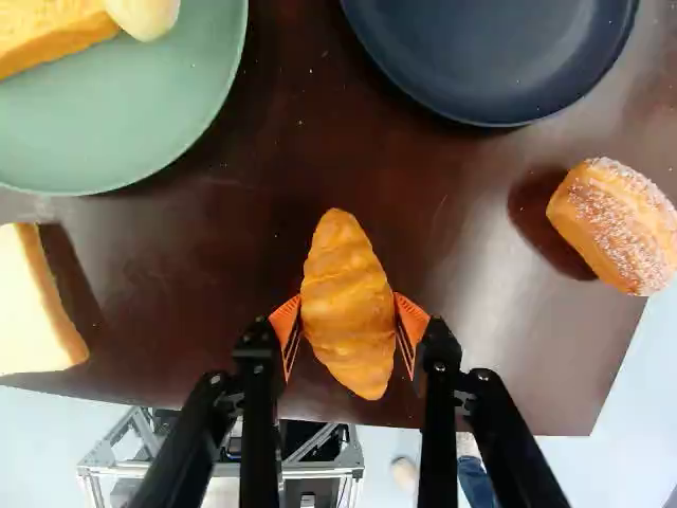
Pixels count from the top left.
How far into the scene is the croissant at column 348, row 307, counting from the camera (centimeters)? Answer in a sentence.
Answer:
The picture puts the croissant at column 348, row 307 at a depth of 15.8 centimetres.
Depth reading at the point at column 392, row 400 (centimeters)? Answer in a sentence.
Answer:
The point at column 392, row 400 is at a depth of 25.6 centimetres.
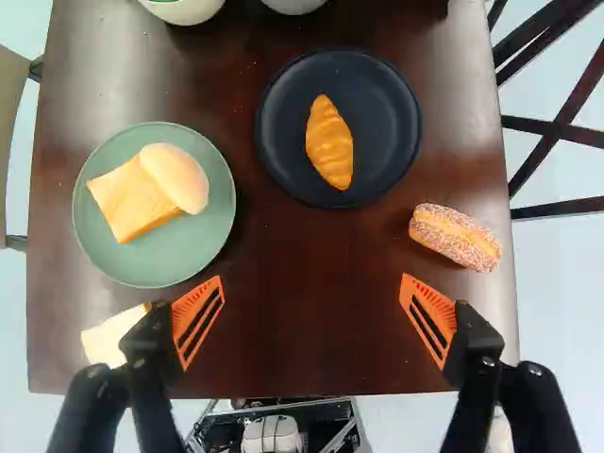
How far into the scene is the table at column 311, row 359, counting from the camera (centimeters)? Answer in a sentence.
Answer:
The picture puts the table at column 311, row 359 at a depth of 35.0 centimetres.
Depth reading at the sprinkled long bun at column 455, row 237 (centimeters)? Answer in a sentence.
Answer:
The sprinkled long bun at column 455, row 237 is at a depth of 30.0 centimetres.
